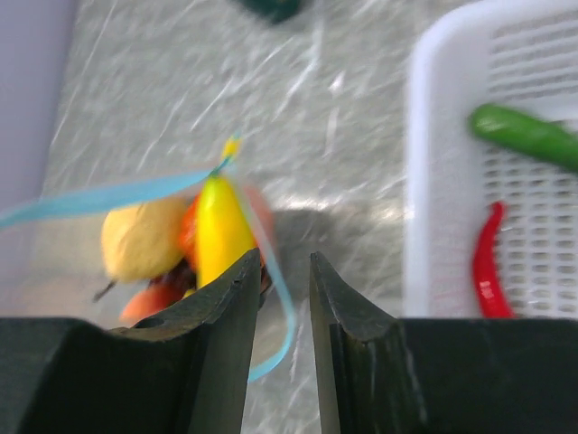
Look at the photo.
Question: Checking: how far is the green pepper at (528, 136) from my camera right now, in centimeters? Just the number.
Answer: 25.8

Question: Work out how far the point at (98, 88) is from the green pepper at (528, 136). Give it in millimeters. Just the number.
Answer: 582

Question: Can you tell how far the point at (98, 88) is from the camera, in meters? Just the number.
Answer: 0.553

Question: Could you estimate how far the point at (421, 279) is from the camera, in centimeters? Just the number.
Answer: 21.6

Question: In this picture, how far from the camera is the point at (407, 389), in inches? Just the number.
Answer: 1.2

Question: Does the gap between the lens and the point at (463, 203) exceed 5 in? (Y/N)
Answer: Y

